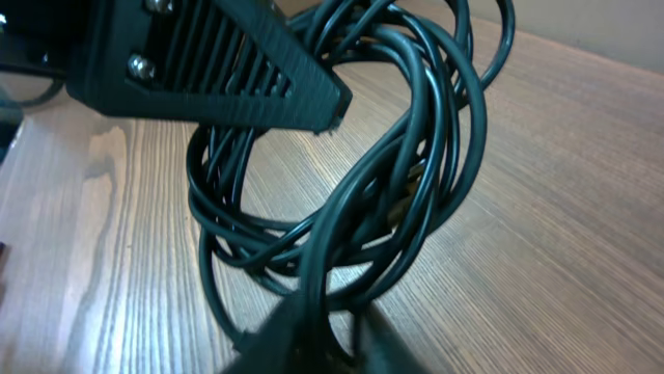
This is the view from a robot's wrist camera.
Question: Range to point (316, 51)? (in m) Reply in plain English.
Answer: Point (316, 51) has a depth from the camera of 0.108 m.

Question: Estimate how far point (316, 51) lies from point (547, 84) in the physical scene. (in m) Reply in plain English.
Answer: distance from point (547, 84) to point (316, 51) is roughly 0.397 m

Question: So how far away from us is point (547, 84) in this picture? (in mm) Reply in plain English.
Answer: Looking through the camera, point (547, 84) is about 395 mm away.

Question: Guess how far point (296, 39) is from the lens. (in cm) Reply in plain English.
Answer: Point (296, 39) is at a depth of 10.1 cm.

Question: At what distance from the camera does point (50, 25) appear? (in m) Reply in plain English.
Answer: In camera coordinates, point (50, 25) has a depth of 0.100 m.

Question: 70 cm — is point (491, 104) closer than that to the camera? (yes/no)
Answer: Yes.

